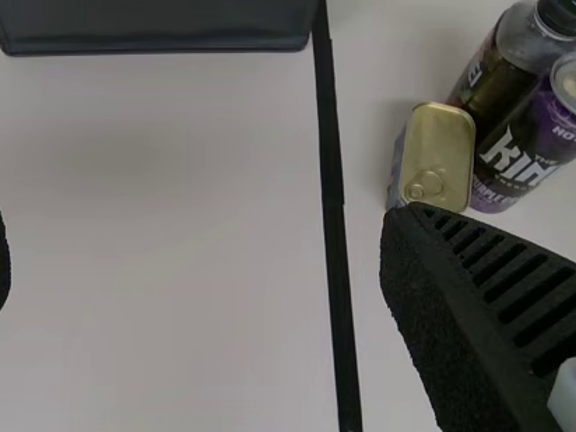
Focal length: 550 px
How far does the tin located at 435,160 lie from the point of view of this shot?
Answer: around 45.5 centimeters
What's the depth of the spot at pixel 481,23 in this frame?
Answer: around 57.9 centimeters
Is the gap between the camera and the spot at pixel 559,214 smaller than 130 centimeters?
Answer: yes
